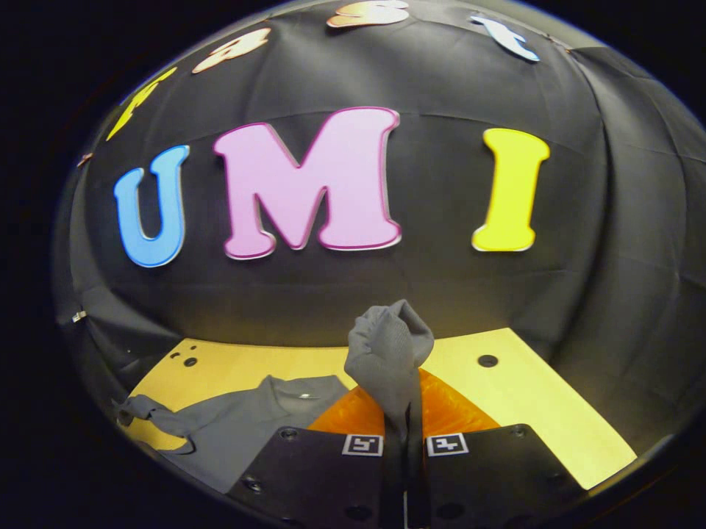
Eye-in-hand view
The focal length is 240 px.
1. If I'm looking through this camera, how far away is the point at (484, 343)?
519 millimetres
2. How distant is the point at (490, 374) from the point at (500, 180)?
474 millimetres
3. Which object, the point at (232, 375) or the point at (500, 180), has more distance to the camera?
the point at (232, 375)
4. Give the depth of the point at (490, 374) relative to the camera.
404 millimetres
